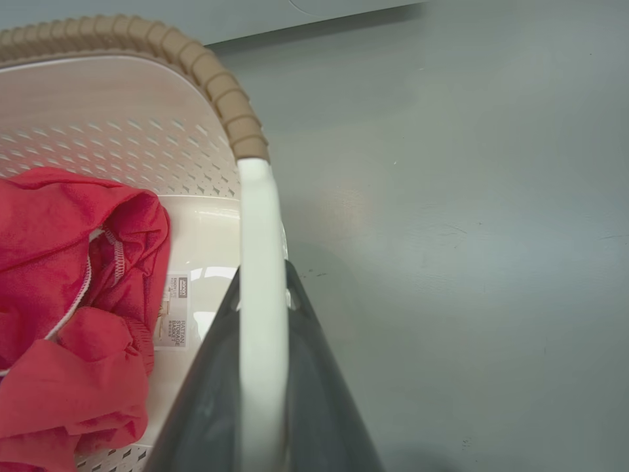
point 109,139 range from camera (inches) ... 7.1
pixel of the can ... Not found.
